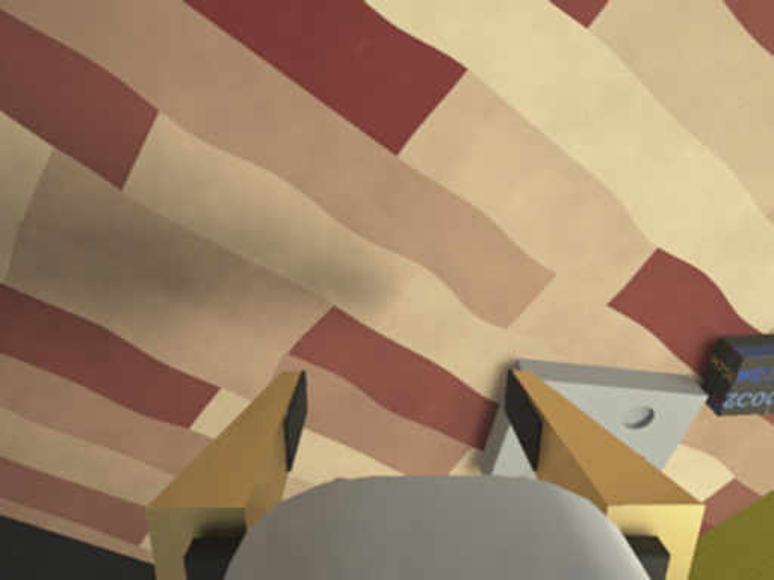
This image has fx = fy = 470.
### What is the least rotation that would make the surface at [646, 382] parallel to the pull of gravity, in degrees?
1°.

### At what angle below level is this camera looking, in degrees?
61°.

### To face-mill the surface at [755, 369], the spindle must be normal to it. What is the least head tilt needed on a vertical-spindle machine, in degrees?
0°.

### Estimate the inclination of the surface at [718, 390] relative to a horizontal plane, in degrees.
89°.

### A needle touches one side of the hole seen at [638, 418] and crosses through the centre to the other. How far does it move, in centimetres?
1.8 cm.

